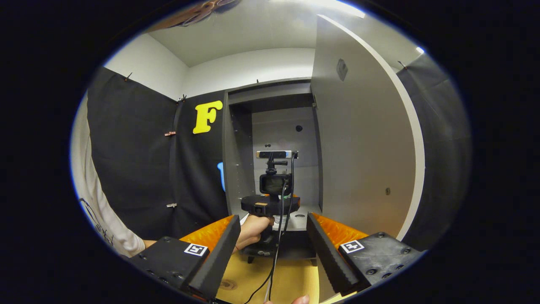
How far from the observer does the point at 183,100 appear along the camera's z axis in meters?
0.930

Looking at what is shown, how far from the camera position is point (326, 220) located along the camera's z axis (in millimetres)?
115

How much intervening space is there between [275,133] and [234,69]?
913mm

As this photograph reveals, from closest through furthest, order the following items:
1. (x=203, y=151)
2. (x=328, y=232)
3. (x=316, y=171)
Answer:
(x=328, y=232) → (x=316, y=171) → (x=203, y=151)

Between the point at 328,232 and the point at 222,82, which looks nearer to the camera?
the point at 328,232

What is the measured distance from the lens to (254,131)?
778mm

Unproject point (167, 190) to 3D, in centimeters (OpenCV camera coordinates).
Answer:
(-79.4, 30.4, 78.6)

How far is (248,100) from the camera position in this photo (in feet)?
1.569

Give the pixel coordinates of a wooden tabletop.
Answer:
[291, 278]

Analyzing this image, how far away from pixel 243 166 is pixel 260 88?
396 mm

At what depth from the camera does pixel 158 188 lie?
29.77 inches

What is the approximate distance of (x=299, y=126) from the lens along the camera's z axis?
73.4 cm

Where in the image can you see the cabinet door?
(363, 139)

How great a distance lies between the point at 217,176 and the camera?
0.902m

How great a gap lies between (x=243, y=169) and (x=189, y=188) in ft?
1.888

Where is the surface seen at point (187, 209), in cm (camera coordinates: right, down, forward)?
(-63.6, 47.1, 81.8)

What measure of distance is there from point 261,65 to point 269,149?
978 mm

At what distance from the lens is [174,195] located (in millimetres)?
806

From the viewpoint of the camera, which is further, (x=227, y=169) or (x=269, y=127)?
(x=269, y=127)
